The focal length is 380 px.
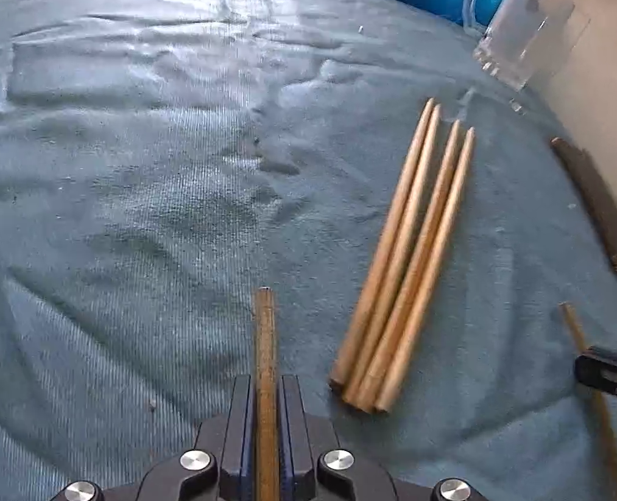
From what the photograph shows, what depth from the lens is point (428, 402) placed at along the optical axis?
0.145 metres

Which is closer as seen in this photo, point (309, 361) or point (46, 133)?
point (309, 361)

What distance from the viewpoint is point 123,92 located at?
0.624 feet

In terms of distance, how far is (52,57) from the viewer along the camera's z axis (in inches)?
7.69

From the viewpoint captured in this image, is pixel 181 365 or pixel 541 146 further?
pixel 541 146

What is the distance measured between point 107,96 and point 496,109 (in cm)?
34.1

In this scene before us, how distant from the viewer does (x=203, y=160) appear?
0.580ft

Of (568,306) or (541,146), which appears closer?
(568,306)

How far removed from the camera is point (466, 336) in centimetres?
16.9

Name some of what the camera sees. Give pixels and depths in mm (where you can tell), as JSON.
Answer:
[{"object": "blue towel", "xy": [88, 199], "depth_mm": 147}, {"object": "wooden chopstick", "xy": [264, 333], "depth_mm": 133}, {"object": "clear glass mug", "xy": [519, 33]}, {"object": "dark phone", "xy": [597, 205]}]

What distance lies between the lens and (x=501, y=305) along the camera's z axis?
18.7 cm

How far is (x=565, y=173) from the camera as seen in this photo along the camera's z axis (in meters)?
0.316

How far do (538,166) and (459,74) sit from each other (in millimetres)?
125

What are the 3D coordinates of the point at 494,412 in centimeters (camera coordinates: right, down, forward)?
(9.1, 7.4, 15.1)

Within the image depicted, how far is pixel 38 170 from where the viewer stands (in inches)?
5.78

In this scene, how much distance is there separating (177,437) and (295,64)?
9.69 inches

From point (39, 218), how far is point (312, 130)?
0.153 metres

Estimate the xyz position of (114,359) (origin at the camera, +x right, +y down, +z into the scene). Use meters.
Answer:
(-0.069, 0.038, 0.117)
